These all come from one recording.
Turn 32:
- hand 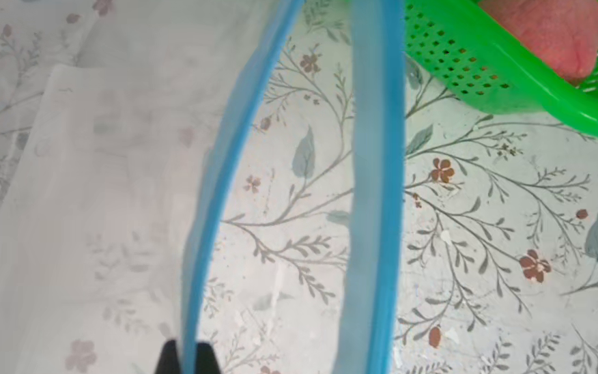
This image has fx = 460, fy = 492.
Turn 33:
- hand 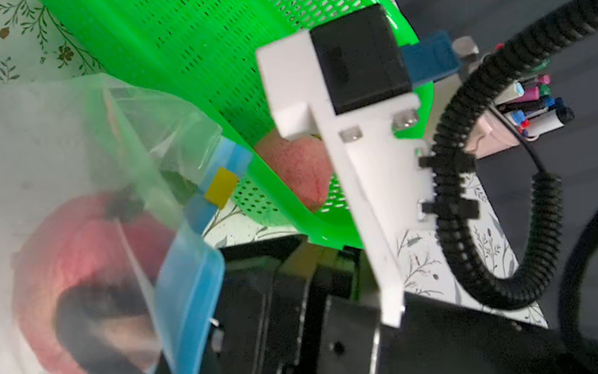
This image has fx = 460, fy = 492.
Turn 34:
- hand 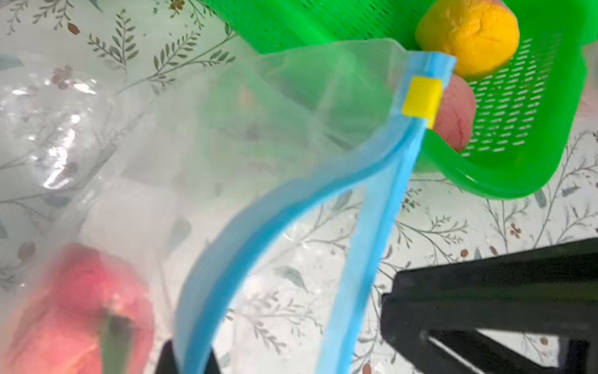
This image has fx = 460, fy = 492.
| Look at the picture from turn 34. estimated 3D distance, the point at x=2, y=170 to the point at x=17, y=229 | 0.036m |
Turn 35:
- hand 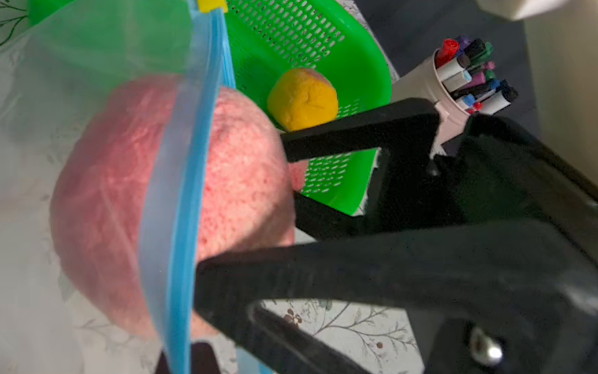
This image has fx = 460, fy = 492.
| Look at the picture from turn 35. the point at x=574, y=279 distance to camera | 0.097m |
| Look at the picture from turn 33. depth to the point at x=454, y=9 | 0.697m |
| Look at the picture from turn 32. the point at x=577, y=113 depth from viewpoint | 0.242m |
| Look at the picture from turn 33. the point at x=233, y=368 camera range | 0.127m |
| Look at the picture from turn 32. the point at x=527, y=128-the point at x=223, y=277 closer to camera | The point at x=223, y=277 |
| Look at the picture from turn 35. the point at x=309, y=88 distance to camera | 0.469m |
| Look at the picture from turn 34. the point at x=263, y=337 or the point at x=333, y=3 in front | The point at x=263, y=337 |
